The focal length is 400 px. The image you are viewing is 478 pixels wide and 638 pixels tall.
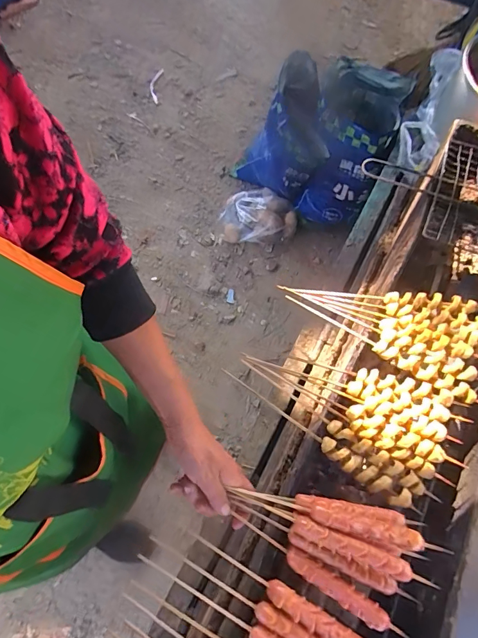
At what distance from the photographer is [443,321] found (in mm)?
543

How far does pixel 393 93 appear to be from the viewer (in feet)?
3.414

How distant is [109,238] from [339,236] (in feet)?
3.865

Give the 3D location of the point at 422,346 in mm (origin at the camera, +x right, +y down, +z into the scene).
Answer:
(244, 36, 535)

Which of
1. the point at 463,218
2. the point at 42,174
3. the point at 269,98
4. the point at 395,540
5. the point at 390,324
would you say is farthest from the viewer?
the point at 269,98

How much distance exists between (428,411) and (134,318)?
37.4cm

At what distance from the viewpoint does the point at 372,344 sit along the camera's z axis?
21.41 inches

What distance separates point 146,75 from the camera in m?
1.555

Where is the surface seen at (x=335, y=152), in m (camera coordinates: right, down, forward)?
(0.255, -0.438, 1.060)

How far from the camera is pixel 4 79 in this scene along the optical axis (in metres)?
0.231

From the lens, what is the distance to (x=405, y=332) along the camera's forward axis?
540 millimetres

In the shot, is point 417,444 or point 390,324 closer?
point 417,444

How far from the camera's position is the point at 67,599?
42.72 inches

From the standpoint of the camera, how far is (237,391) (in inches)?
50.14

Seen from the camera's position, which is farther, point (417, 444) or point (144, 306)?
point (417, 444)

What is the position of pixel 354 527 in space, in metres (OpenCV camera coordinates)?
(0.124, 0.224, 0.431)

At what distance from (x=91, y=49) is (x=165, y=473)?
160.4 centimetres

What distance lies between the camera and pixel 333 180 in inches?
45.55

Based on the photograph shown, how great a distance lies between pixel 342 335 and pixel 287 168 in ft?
2.197

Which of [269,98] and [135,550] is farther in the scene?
[269,98]

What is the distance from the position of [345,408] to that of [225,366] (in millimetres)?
802

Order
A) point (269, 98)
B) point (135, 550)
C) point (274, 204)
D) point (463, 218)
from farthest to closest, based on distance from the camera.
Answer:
point (269, 98)
point (274, 204)
point (135, 550)
point (463, 218)

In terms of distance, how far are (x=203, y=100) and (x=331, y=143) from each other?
0.732m
